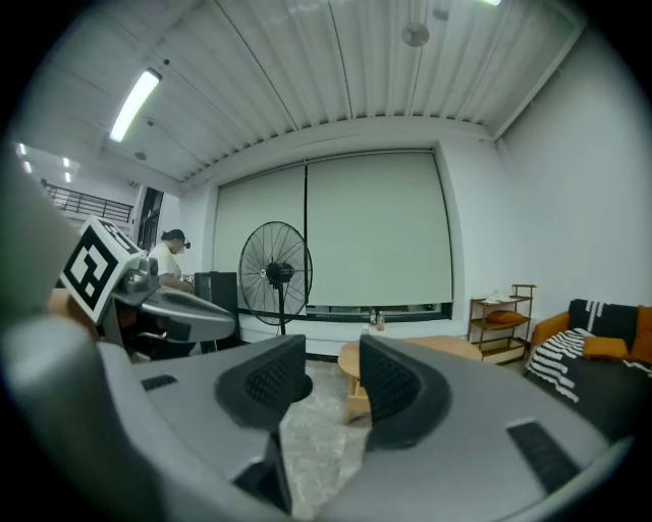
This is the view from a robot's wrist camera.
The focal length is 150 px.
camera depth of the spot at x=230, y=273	1.77 m
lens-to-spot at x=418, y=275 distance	1.63 m
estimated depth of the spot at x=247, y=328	1.86 m
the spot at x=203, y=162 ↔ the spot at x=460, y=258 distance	4.13 m
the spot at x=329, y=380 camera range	1.26 m
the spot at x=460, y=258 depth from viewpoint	1.39 m
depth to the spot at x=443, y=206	1.59 m
